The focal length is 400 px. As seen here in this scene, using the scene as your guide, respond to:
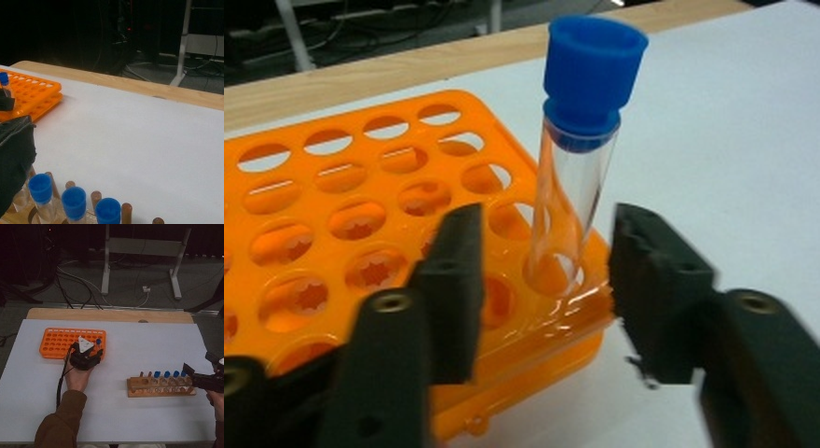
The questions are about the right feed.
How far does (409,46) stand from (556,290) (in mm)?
1787

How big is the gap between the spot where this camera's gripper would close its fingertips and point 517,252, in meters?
0.012

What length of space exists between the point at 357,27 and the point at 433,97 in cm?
188.6

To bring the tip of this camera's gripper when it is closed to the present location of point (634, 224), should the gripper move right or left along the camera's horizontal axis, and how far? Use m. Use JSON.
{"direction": "right", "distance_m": 0.017}

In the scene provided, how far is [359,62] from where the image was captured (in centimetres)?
33.2

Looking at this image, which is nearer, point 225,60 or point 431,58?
point 431,58

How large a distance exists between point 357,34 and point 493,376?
6.333ft

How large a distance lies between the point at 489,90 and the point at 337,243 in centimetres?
18.6

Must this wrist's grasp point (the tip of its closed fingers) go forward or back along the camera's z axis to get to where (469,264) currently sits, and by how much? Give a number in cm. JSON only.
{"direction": "back", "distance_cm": 3.8}

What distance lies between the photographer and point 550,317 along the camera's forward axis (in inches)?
4.28

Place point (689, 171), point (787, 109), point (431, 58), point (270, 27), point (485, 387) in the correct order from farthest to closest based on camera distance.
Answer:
point (270, 27)
point (431, 58)
point (787, 109)
point (689, 171)
point (485, 387)

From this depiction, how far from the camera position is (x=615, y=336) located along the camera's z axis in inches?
6.17

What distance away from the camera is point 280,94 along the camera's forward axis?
292 mm

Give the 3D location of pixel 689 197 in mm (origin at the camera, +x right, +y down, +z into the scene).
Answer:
(87, -14, 215)

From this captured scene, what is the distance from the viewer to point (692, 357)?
7.7cm

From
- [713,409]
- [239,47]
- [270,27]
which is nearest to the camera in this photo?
[713,409]

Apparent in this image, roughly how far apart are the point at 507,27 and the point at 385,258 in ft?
6.441

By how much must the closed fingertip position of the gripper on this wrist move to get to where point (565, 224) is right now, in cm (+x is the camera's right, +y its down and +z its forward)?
(0.2, -0.6, -2.4)

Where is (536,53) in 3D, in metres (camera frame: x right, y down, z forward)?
(0.012, -0.152, 0.360)

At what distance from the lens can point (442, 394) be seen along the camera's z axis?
0.090m

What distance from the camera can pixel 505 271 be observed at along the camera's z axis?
116 millimetres

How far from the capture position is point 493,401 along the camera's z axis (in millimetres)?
119

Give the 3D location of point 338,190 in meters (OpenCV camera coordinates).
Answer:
(-0.063, -0.011, 0.136)

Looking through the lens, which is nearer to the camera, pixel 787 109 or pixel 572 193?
pixel 572 193

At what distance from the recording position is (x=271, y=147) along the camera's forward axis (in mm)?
149

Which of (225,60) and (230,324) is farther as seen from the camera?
(225,60)
